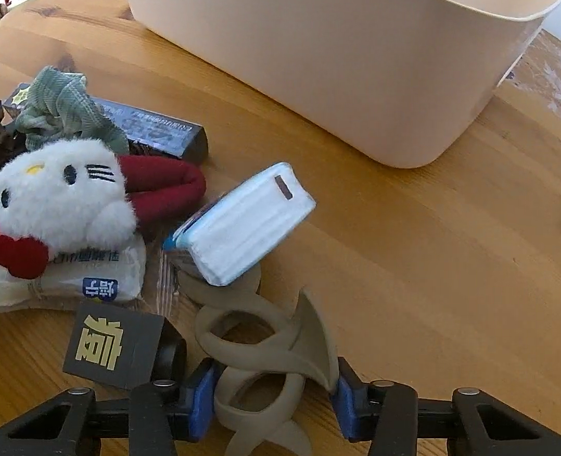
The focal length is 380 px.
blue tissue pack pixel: (x=246, y=227)
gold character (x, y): (x=113, y=341)
